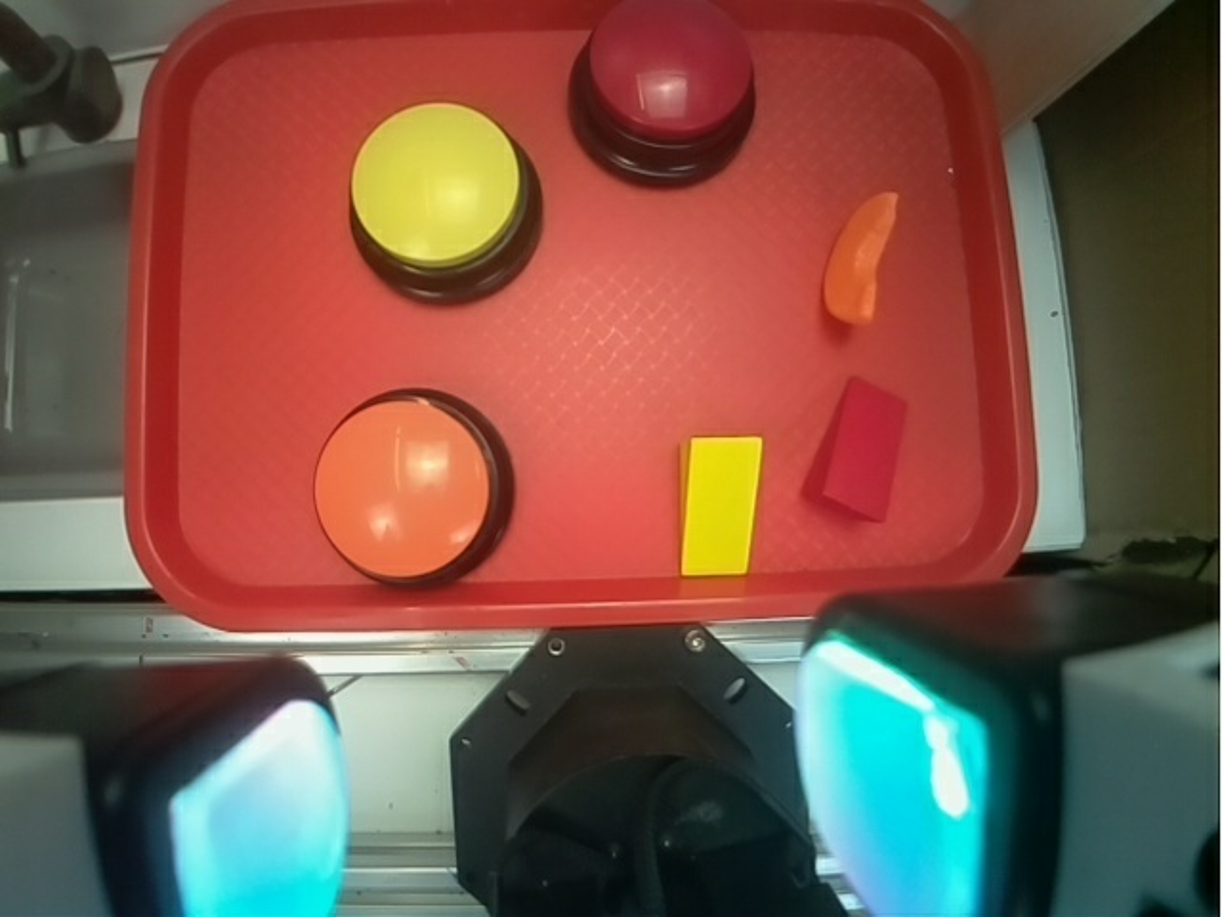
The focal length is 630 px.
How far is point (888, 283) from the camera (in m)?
0.299
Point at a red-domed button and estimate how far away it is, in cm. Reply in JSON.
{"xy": [665, 79], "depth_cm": 26.7}
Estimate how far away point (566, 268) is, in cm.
29.5
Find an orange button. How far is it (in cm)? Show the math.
Location: (400, 480)
Edges: (343, 555), (459, 423)
Size in pixels = √((459 - 343)² + (555 - 423)²) = 176 px
Actual size ≈ 6.8 cm
Distance = focal length · actual size / size in pixels = 630 · 6.8 / 176 = 24.3 cm
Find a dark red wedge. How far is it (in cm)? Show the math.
Location: (858, 447)
Edges: (848, 510), (881, 390)
Size in pixels = √((881 - 848)² + (510 - 390)²) = 124 px
Actual size ≈ 5.9 cm
Distance = focal length · actual size / size in pixels = 630 · 5.9 / 124 = 30.0 cm
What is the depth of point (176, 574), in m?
0.272
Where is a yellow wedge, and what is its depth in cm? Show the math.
Location: (720, 505)
Edges: (720, 576), (722, 439)
Size in pixels = √((722 - 720)² + (576 - 439)²) = 137 px
Actual size ≈ 6.2 cm
Distance = focal length · actual size / size in pixels = 630 · 6.2 / 137 = 28.5 cm
